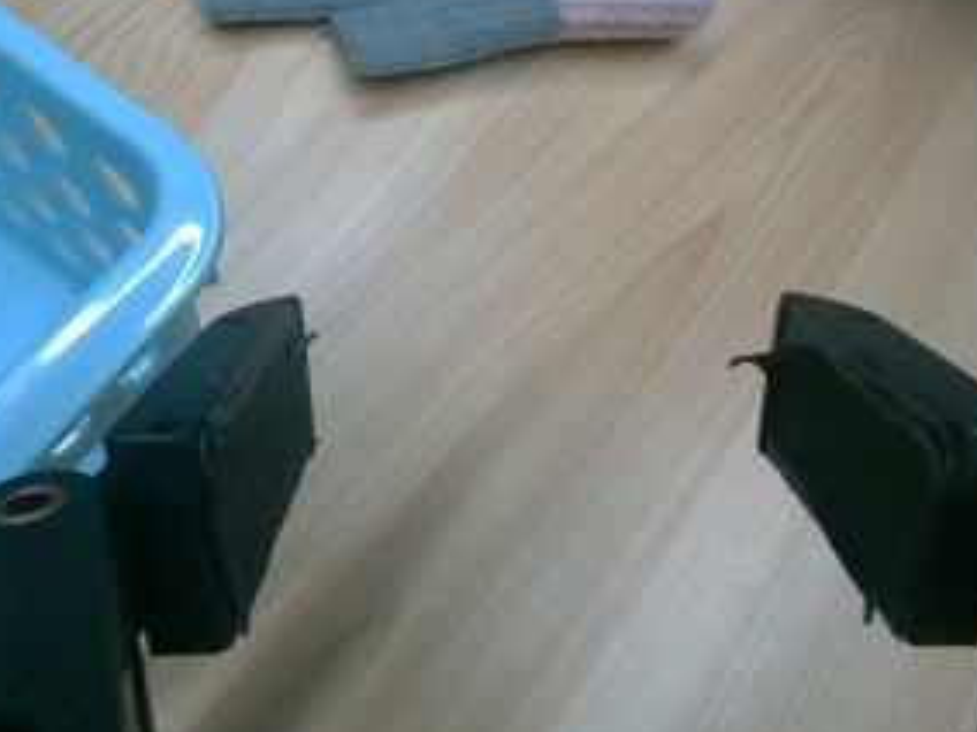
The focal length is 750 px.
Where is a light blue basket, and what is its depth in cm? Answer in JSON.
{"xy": [163, 243], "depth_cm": 9.5}
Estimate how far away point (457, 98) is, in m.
0.221
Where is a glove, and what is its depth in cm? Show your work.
Pixel: (450, 5)
Edges: (205, 15), (705, 15)
Apparent span = 705 − 205 = 500 px
Real span ≈ 15.4 cm
Distance = focal length × real span ÷ apparent span = 750 × 15.4 ÷ 500 = 23.1 cm
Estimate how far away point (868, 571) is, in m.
0.084
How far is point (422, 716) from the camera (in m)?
0.152
